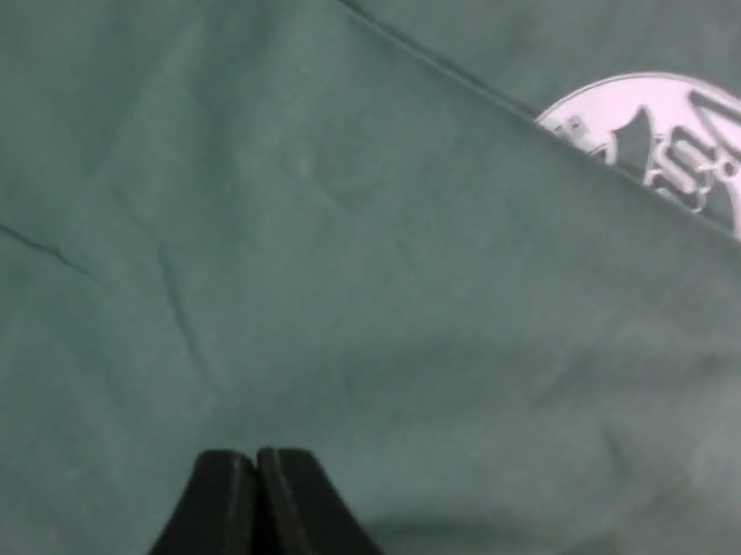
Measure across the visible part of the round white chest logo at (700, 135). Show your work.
Actual size ≈ 3.3 cm
Edge pixels: (666, 196), (726, 91)
Apparent size = √((726 − 666)² + (196 − 91)²) = 121 px
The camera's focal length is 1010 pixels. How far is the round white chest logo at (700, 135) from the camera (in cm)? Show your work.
Distance = focal length × actual size ÷ apparent size = 1010 × 3.3 ÷ 121 = 27.5 cm
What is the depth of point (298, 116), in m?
0.281
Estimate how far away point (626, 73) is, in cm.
27.9
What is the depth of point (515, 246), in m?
0.278
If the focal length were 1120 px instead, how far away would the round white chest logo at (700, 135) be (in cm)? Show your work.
Distance = focal length × actual size ÷ apparent size = 1120 × 3.3 ÷ 121 = 30.5 cm
